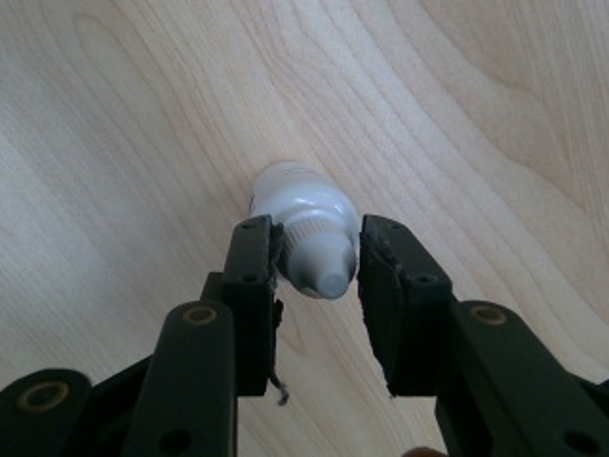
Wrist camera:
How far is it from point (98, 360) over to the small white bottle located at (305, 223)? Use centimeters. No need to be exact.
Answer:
Around 12cm, point to point.
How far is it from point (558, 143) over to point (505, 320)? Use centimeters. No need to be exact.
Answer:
Around 13cm, point to point.
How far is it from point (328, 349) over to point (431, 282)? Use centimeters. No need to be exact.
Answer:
Around 11cm, point to point.
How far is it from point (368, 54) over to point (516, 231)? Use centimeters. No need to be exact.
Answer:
Around 10cm, point to point.
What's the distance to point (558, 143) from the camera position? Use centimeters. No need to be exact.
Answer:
Roughly 17cm.
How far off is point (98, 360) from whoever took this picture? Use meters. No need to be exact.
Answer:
It's about 0.17m away.
